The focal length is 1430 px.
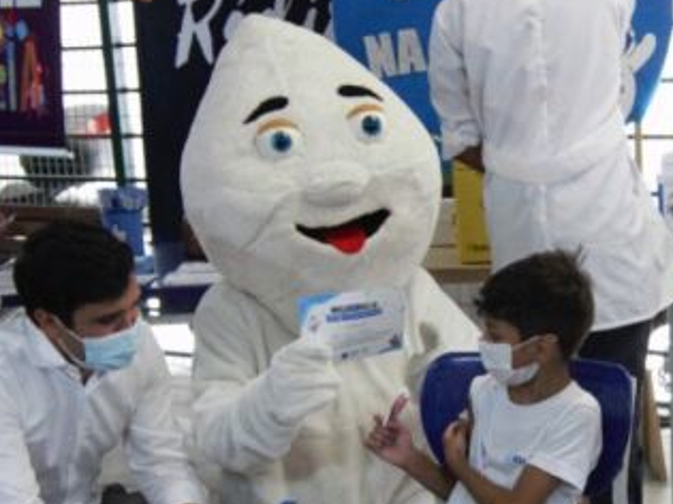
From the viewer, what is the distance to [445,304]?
290cm

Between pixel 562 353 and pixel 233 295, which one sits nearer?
pixel 562 353

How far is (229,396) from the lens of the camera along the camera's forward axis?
8.78 ft

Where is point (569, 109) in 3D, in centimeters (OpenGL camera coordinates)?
(46, 28, -282)

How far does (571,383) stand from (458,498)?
0.85ft

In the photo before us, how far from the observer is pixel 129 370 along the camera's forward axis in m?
2.67

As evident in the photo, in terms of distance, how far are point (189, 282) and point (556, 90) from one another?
1.24m

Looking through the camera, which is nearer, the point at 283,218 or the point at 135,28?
the point at 283,218

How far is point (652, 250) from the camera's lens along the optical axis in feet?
9.44

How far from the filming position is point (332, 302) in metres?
2.42

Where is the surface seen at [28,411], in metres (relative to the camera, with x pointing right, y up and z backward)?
(-0.55, -0.29, -2.56)

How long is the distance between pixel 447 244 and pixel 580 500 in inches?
71.6

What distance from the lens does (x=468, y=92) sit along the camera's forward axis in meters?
2.95

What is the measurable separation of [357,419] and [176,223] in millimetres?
2467

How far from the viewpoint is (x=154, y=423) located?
8.86 ft

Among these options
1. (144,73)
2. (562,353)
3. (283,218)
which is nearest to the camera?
(562,353)

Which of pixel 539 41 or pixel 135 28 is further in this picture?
pixel 135 28

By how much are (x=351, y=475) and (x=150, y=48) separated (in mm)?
2580

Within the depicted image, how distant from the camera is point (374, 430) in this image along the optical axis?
2.30 m

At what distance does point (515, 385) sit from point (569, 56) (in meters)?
0.85

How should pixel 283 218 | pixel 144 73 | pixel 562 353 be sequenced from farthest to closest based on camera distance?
pixel 144 73, pixel 283 218, pixel 562 353

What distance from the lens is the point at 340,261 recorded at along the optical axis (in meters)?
2.66

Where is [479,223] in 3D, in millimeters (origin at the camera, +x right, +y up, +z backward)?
(394, 79, -3927)
